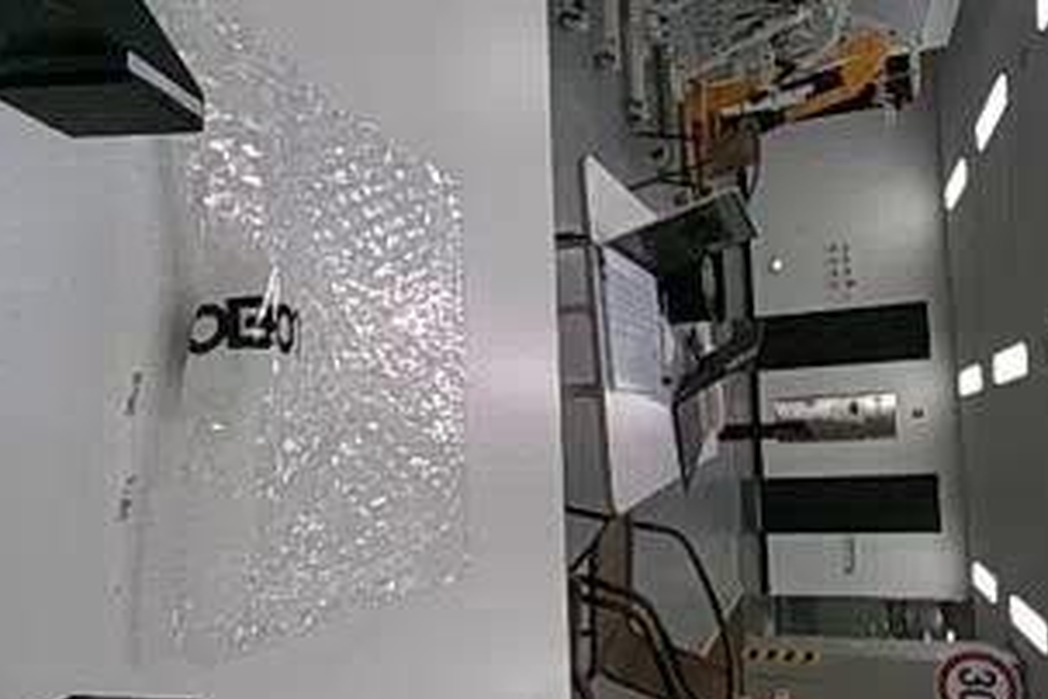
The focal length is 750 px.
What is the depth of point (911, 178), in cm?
651.3
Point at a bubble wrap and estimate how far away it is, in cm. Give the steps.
Position in the image: (309, 500)
Opposite edges: (299, 630), (317, 87)
Size in the image = sqrt((317 - 299)**2 + (630 - 87)**2) = 543 px
True size ~ 25.2 cm
Distance from the camera = focal length * true size / size in the image = 750 * 25.2 / 543 = 34.8 cm
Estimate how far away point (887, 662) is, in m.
5.53
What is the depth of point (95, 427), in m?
0.25
